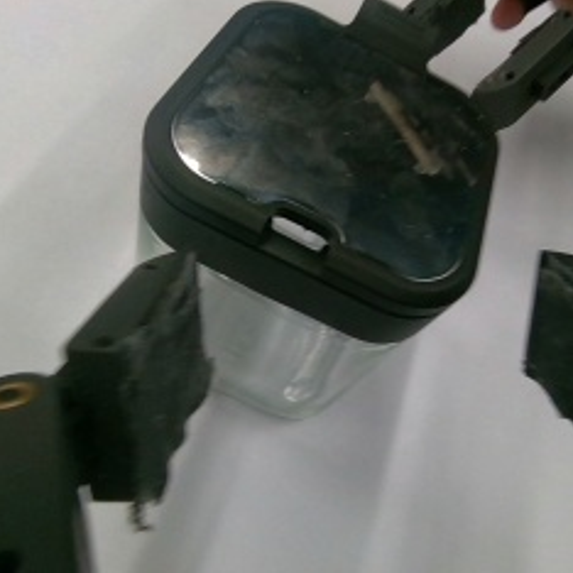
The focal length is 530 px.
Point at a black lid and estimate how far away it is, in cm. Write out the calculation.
Location: (322, 153)
Edge pixels: (169, 94), (478, 248)
Size in the image = √((478 − 169)² + (248 − 94)²) = 345 px
Physical size ≈ 7.2 cm
Distance = focal length × physical size ÷ size in the image = 530 × 7.2 ÷ 345 = 11.1 cm
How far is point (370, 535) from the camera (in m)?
0.16
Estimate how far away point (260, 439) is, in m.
0.17
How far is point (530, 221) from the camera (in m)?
0.26
